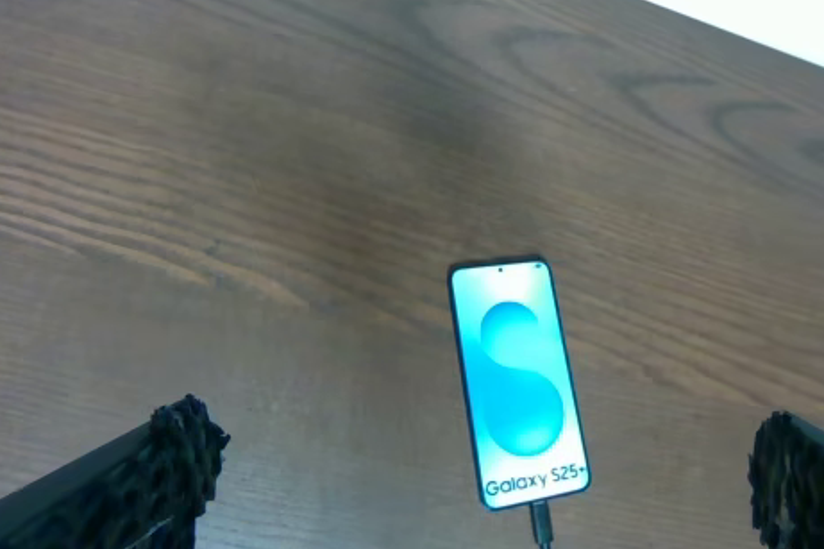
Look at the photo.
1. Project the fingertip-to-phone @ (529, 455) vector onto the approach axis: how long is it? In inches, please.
8.1 in
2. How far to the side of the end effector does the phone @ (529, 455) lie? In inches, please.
Right by 1.1 in
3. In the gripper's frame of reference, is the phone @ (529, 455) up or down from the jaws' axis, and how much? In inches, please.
Down by 8.6 in
